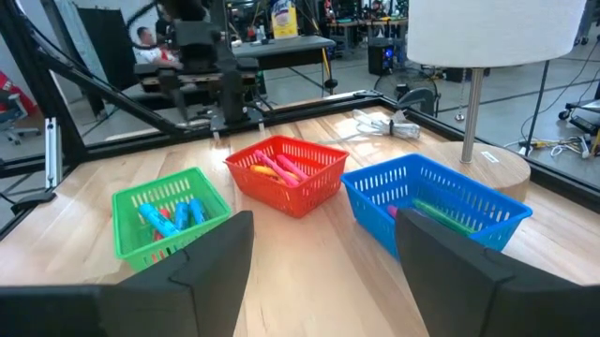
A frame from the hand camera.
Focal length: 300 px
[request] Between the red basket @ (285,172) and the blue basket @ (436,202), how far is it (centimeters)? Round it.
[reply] roughly 21 cm
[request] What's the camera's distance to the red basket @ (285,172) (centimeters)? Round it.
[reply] Looks like 45 cm.
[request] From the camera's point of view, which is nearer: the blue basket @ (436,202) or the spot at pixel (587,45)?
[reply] The blue basket @ (436,202).
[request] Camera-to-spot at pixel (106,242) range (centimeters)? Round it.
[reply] The spot at pixel (106,242) sits about 39 cm away.
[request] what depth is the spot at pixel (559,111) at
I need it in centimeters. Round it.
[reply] I'd estimate 290 cm.
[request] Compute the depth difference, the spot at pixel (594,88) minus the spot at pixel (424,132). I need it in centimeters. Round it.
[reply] My estimate is 256 cm.
